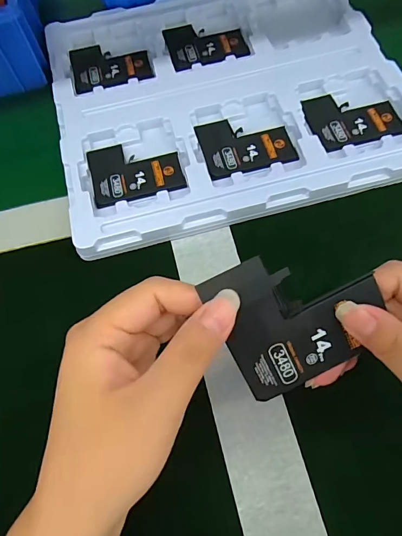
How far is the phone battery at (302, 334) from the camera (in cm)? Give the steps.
Edges: (226, 346), (371, 273)
Actual size ≈ 7.7 cm
Size in pixels = √((371 − 226)² + (346 − 273)²) = 162 px
Focal length ≈ 380 px
Depth = focal length × actual size ÷ size in pixels = 380 × 7.7 ÷ 162 = 18.1 cm
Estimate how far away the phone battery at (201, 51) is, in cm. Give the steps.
Edges: (168, 51), (242, 35)
Actual size ≈ 8.0 cm
Size in pixels = √((242 − 168)² + (51 − 35)²) = 76 px
Depth = focal length × actual size ÷ size in pixels = 380 × 8.0 ÷ 76 = 40.0 cm
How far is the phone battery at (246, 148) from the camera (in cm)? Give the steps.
Edges: (202, 154), (287, 133)
Actual size ≈ 7.9 cm
Size in pixels = √((287 − 202)² + (154 − 133)²) = 88 px
Depth = focal length × actual size ÷ size in pixels = 380 × 7.9 ÷ 88 = 34.1 cm
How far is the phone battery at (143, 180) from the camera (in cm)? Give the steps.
Edges: (91, 180), (178, 159)
Actual size ≈ 7.9 cm
Size in pixels = √((178 − 91)² + (180 − 159)²) = 89 px
Depth = focal length × actual size ÷ size in pixels = 380 × 7.9 ÷ 89 = 33.7 cm
